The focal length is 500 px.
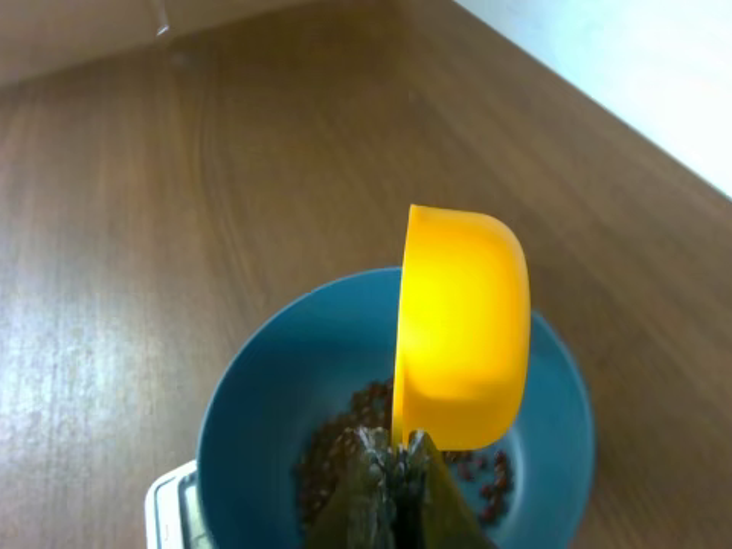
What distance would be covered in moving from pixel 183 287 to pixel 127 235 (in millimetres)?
108

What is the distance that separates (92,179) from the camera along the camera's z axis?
573 mm

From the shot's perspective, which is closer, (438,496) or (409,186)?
(438,496)

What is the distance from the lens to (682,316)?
33.0 cm

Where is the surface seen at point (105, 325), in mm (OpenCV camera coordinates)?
(-212, 42, 421)

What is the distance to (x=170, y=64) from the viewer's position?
74.5 centimetres

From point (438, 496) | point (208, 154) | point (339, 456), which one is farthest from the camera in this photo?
point (208, 154)

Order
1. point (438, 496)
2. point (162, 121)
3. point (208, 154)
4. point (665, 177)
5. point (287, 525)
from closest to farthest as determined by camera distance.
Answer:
point (438, 496) < point (287, 525) < point (665, 177) < point (208, 154) < point (162, 121)

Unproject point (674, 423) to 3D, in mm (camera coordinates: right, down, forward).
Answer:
(188, 90, 285)

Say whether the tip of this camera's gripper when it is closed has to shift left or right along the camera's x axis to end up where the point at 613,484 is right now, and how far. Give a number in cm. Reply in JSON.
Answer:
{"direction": "right", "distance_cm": 13.4}

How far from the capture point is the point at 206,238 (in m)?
0.471

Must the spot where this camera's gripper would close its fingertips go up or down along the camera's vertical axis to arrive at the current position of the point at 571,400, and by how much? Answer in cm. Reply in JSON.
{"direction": "down", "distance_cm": 2.0}

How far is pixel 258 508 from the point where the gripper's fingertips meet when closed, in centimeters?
16.5

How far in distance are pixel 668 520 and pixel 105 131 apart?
0.695 meters

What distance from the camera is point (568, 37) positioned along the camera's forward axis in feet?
1.720

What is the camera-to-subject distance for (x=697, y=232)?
37.6 cm

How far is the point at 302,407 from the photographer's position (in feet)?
0.911

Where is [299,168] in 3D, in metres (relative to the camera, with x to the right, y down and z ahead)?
(-0.068, -0.110, 0.522)

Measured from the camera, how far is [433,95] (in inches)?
22.58

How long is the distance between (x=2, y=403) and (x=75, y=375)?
54mm

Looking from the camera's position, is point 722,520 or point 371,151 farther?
point 371,151

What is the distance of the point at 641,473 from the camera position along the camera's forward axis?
10.66 inches

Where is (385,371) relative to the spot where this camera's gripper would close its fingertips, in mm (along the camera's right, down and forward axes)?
(5, 23, 202)

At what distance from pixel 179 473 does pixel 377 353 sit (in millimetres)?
140

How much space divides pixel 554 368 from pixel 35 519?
0.327m

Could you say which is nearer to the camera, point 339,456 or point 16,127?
point 339,456

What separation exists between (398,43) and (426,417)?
2.195ft
